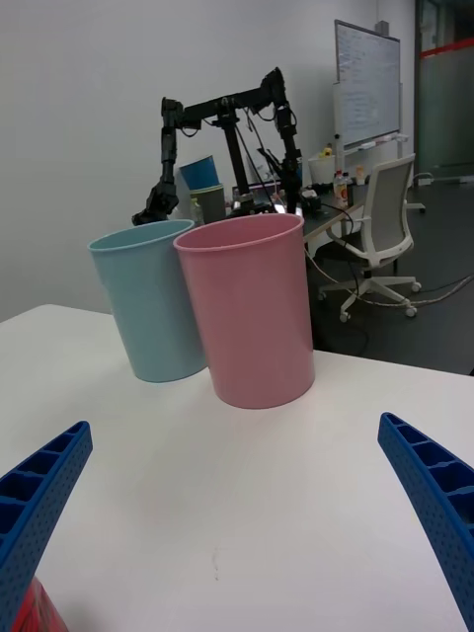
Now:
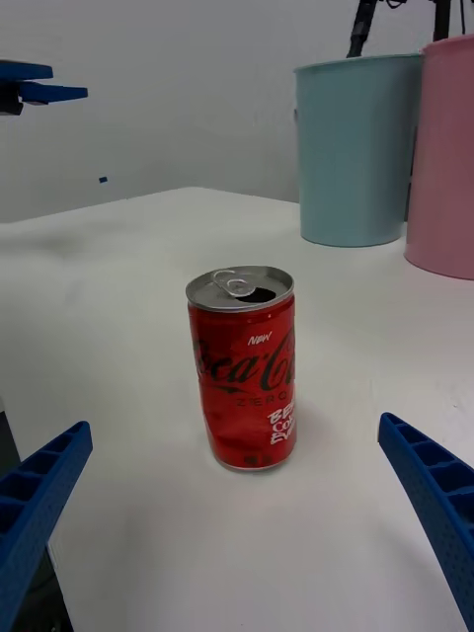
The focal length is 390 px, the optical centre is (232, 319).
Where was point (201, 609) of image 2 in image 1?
out of view
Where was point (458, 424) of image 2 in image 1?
[210, 599]
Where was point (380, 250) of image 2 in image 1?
[195, 380]
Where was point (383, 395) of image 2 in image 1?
[161, 580]
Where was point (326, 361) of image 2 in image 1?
[123, 549]
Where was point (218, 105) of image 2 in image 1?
[66, 204]
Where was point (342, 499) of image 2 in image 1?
out of view
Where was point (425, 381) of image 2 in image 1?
[196, 553]
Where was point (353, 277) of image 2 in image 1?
[166, 425]
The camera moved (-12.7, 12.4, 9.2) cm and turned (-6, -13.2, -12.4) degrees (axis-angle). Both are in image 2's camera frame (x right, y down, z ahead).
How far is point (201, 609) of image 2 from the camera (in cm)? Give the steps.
In image 1: out of view, so can't triangulate
Estimated depth ≈ 15.6 cm
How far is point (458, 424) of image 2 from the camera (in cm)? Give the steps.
In image 1: (210, 599)
Lens distortion: too large to triangulate
Estimated depth ≈ 23.4 cm
